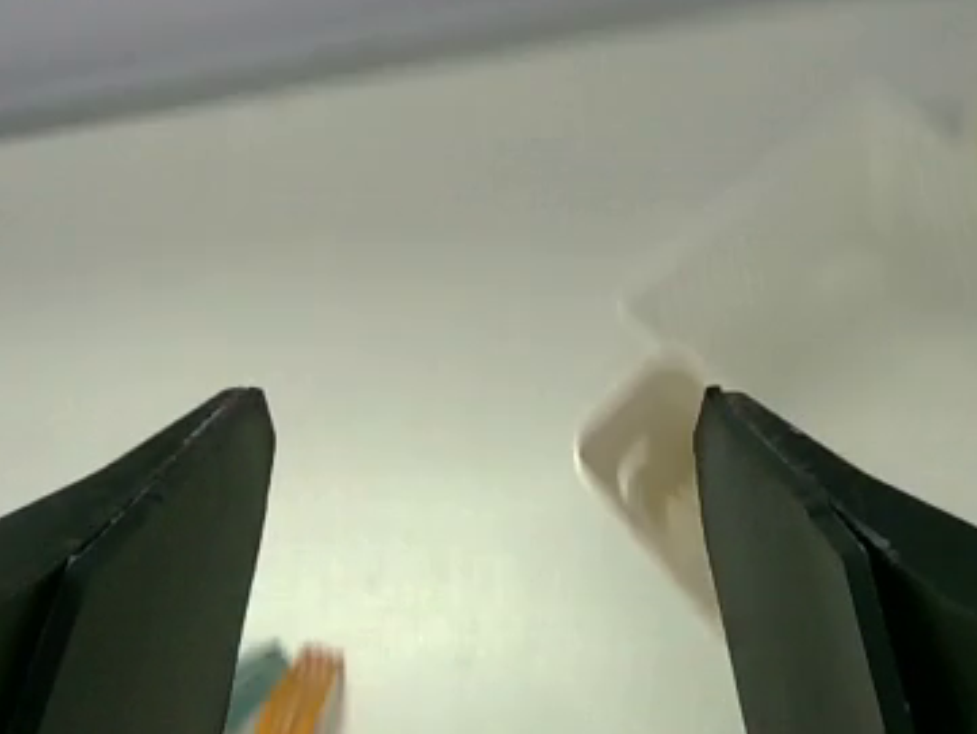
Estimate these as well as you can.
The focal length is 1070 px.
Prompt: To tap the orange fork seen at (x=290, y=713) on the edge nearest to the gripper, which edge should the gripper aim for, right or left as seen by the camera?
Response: right

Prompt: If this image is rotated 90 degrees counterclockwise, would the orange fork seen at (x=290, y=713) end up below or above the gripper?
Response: below

